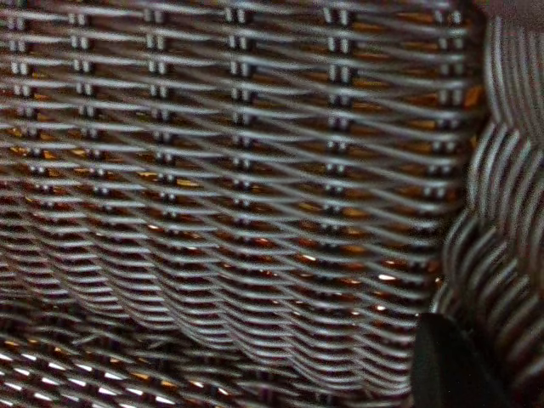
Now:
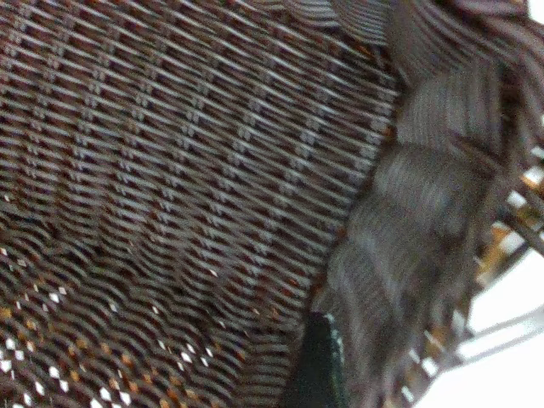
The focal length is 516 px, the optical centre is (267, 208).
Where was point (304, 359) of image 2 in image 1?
on the gripper
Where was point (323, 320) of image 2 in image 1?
on the gripper
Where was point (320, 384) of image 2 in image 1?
on the gripper
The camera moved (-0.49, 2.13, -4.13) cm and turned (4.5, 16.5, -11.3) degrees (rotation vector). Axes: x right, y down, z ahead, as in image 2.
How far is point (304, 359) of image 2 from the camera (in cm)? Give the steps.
Same point in image 1: it moves with the camera, so can't triangulate
Depth by eye ≈ 10.0 cm
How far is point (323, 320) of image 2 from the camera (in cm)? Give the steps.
Same point in image 1: it moves with the camera, so can't triangulate
Depth by eye ≈ 11.9 cm
